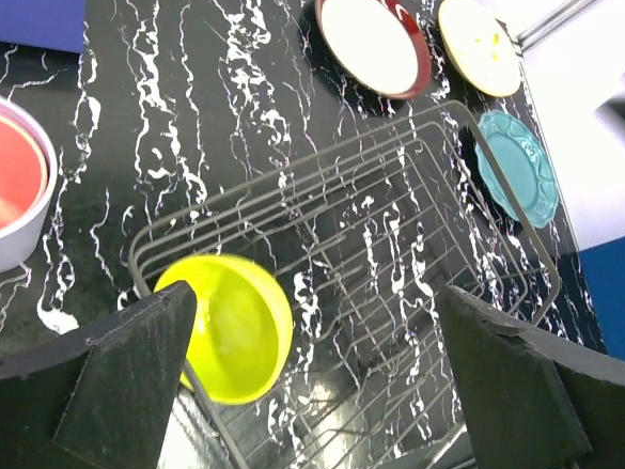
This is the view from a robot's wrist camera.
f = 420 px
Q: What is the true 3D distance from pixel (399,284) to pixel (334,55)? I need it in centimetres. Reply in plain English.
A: The distance from pixel (399,284) to pixel (334,55) is 30.4 centimeters.
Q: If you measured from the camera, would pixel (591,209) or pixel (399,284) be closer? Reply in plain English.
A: Of pixel (399,284) and pixel (591,209), the one nearer the lens is pixel (399,284).
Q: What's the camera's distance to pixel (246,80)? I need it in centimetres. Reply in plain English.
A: Pixel (246,80) appears at a camera distance of 47.3 centimeters.
